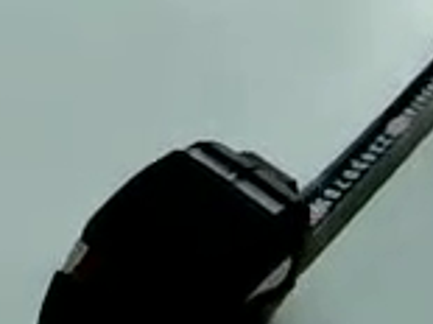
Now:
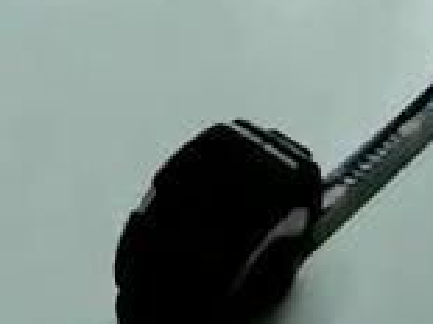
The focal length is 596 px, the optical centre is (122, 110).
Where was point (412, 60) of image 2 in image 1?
[394, 46]
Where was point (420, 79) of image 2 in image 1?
[406, 68]
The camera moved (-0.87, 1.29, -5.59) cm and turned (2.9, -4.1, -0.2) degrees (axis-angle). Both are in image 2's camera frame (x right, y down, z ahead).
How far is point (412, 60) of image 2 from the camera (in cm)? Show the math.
Same point in image 1: (394, 46)
Lens distortion: too large to triangulate
Depth by eye ≈ 45.6 cm
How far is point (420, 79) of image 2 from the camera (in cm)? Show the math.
Same point in image 1: (406, 68)
Lens distortion: too large to triangulate
Depth by eye ≈ 43.1 cm
